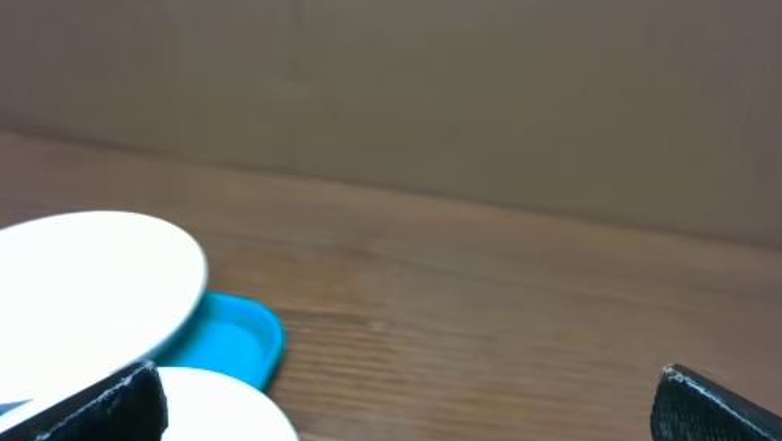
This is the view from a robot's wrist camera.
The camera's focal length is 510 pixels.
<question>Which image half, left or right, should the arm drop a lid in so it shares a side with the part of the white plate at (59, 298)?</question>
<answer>left</answer>
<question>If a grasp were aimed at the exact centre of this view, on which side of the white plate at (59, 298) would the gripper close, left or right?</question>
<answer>right</answer>
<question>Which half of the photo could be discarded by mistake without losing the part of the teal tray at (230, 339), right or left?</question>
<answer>right</answer>
